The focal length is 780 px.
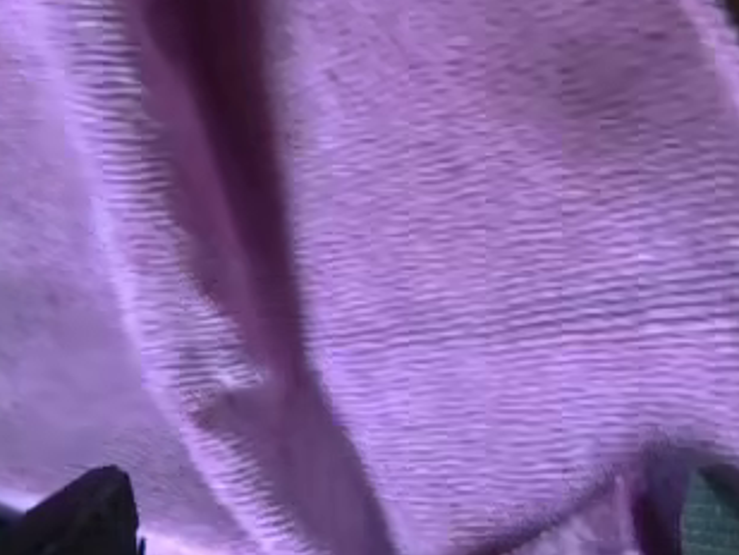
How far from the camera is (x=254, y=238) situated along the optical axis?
0.165m

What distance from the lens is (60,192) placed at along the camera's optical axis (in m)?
0.208

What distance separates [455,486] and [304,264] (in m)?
0.054

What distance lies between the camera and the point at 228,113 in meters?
0.164

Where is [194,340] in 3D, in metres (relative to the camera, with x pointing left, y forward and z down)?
(0.035, 0.161, 0.013)

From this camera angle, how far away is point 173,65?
0.156 m

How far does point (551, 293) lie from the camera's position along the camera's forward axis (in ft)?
0.418

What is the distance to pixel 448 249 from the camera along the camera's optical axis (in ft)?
0.454

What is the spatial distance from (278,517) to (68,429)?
8.6cm

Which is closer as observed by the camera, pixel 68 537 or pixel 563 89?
pixel 68 537

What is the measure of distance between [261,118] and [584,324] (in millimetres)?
79

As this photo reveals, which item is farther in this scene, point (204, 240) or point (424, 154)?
point (204, 240)

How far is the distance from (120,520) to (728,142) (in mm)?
93

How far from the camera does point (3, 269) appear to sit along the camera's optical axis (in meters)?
0.224

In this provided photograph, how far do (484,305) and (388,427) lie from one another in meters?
0.040

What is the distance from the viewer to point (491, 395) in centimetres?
14.3

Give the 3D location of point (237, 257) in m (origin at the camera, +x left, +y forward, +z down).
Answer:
(0.027, 0.163, -0.004)

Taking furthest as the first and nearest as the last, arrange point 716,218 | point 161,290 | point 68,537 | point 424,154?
point 161,290
point 424,154
point 716,218
point 68,537

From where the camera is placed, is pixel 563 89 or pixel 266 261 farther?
pixel 266 261

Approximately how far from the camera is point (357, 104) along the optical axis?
146 mm

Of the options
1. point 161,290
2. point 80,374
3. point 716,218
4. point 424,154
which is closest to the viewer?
point 716,218

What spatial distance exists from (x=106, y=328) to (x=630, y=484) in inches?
5.63

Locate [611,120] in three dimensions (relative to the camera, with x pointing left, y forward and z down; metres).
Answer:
(-0.037, 0.117, -0.024)
